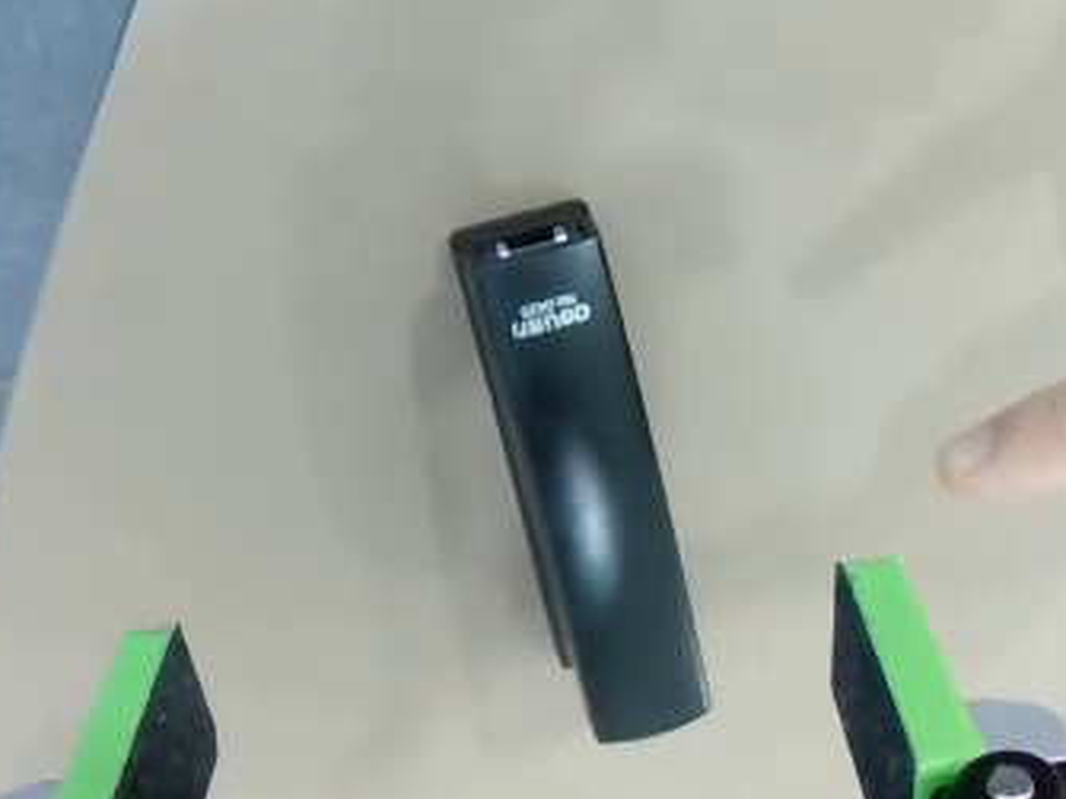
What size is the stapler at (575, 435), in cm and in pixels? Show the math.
True size ~ 11.8 cm
Opposite edges: (518, 213), (654, 737)
Size in the image = sqrt((654 - 518)**2 + (737 - 213)**2) = 541 px
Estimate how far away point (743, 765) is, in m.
0.309
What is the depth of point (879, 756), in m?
0.104
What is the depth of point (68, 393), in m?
0.271
